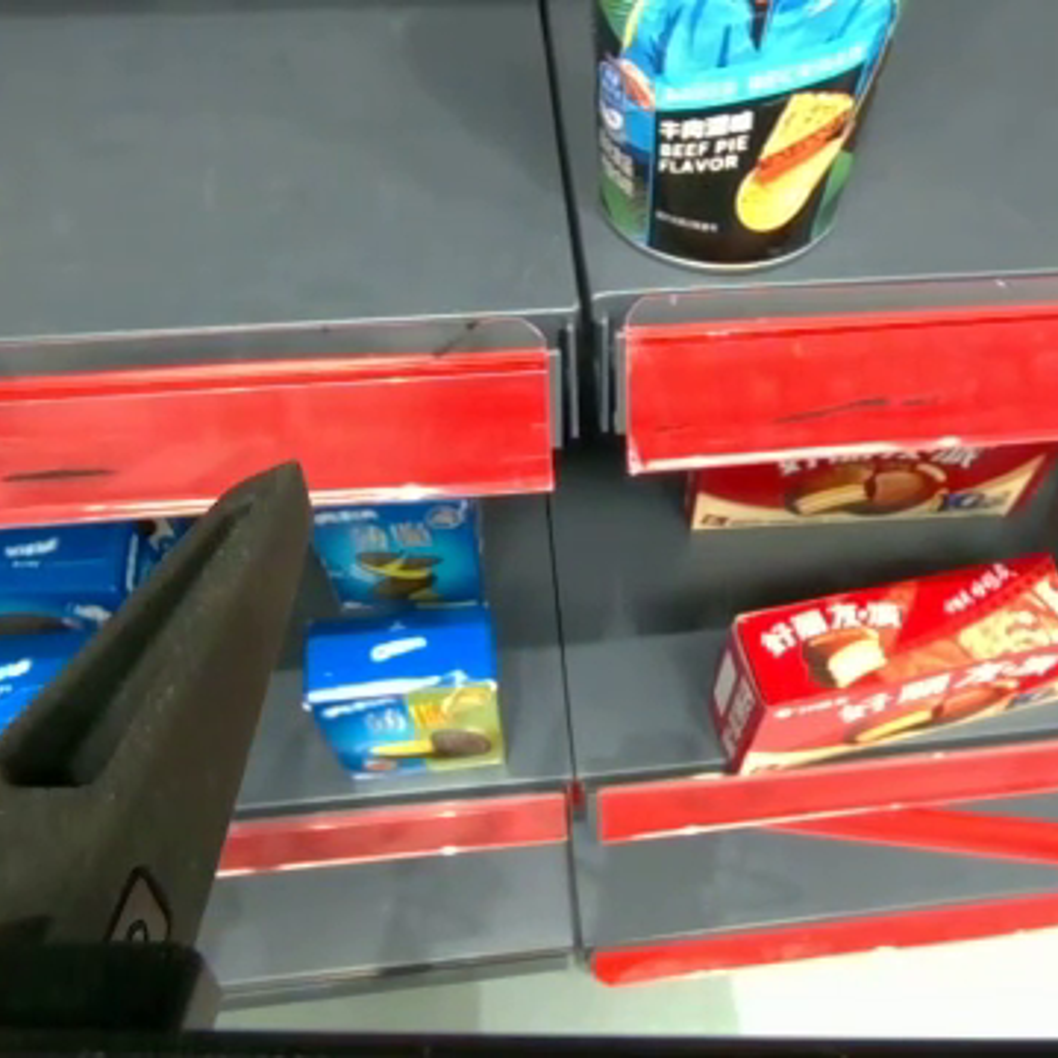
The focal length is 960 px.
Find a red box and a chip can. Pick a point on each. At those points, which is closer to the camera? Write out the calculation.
Red box: pixel (871, 665), depth ≈ 52.1 cm
Chip can: pixel (733, 83), depth ≈ 20.7 cm
Compare the depths: 20.7 < 52.1
Answer: chip can
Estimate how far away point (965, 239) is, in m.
0.256
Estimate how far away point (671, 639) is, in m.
0.642
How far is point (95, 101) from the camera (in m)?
0.280
